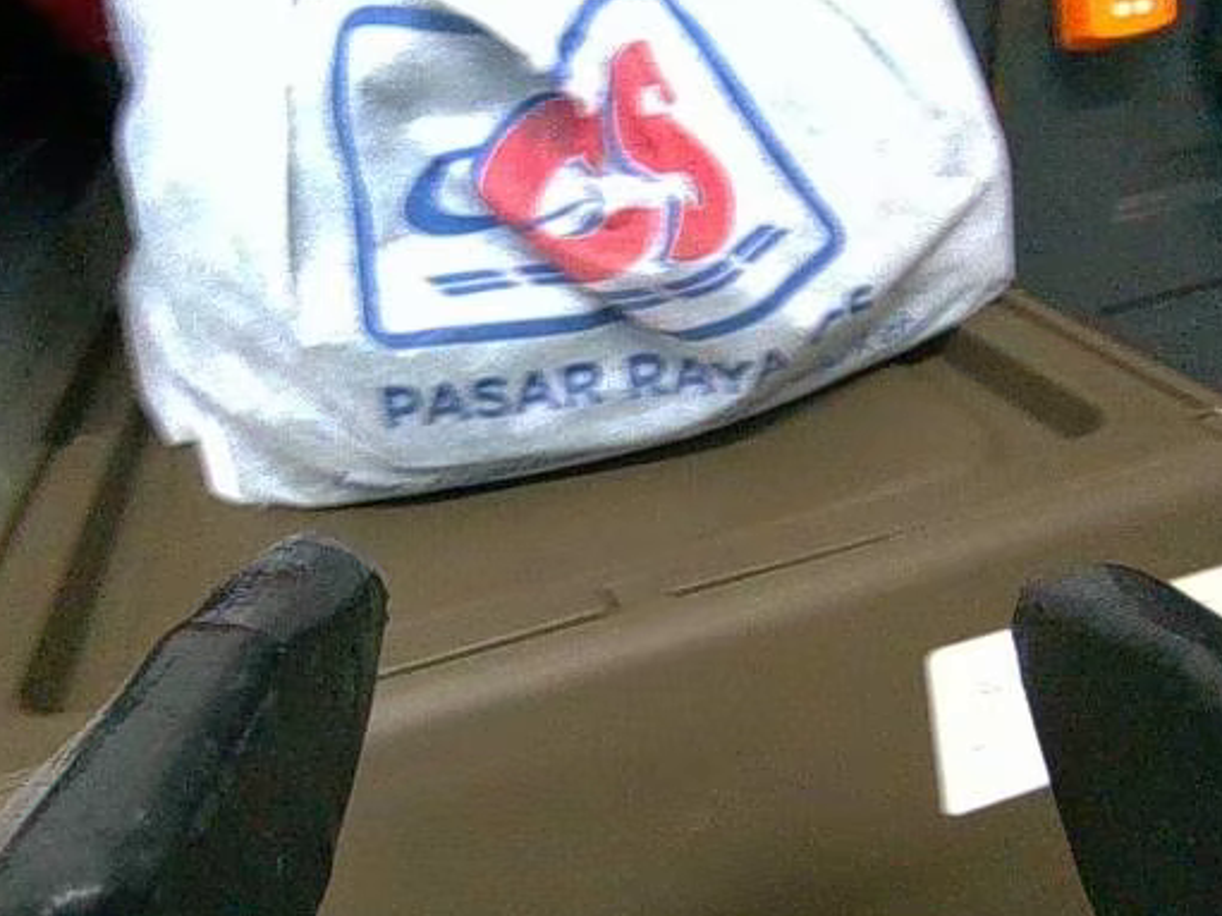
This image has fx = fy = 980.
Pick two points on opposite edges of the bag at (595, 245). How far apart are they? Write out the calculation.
Physical size ~ 31.0 cm
Edge pixels: (137, 245), (1010, 245)
Apparent size = 1010 - 137 = 873 px
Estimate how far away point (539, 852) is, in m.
0.26
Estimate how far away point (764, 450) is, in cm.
34.5
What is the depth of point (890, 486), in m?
0.31
